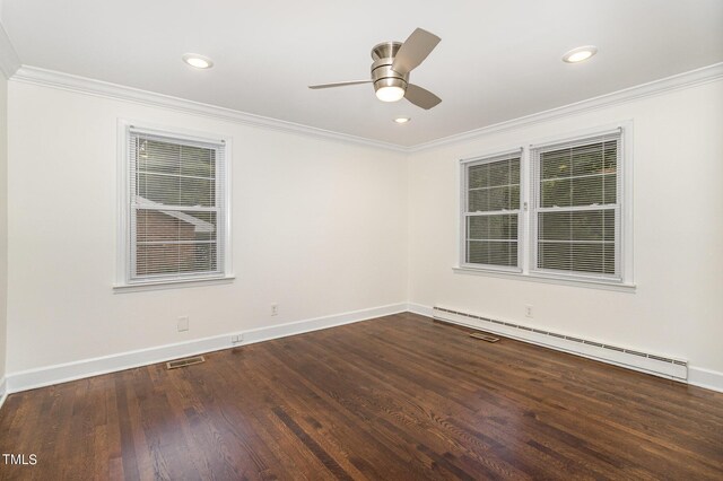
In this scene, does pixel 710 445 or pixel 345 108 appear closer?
pixel 710 445

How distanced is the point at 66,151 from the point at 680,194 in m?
5.25

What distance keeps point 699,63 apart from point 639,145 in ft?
2.33

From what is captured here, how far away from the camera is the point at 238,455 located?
208 cm

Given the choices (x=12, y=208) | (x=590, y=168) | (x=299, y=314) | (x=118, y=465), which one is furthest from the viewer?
(x=299, y=314)

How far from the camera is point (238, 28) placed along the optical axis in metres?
2.30

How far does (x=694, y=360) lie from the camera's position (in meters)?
3.02

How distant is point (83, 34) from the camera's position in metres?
2.38

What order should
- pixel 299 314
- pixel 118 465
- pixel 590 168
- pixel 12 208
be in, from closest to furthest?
pixel 118 465 < pixel 12 208 < pixel 590 168 < pixel 299 314

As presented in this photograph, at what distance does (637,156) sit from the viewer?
3.32m

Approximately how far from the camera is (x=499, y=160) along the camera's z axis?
4492mm

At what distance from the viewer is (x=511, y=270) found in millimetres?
4340

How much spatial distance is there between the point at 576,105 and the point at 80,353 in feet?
17.1

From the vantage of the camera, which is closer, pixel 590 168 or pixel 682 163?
pixel 682 163

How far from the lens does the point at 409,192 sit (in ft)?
18.5

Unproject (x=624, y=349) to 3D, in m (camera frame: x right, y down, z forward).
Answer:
(2.44, 1.01, 3.35)

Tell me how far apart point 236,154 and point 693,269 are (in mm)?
4422

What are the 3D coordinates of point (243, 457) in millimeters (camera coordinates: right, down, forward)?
(-672, 1239, 2057)

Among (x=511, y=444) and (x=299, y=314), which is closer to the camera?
(x=511, y=444)

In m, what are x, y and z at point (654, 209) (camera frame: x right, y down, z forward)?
(2.61, -0.28, 3.22)

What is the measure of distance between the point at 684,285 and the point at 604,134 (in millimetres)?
1524

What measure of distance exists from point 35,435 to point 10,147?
2.17 meters

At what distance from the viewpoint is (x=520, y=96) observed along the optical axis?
3451mm
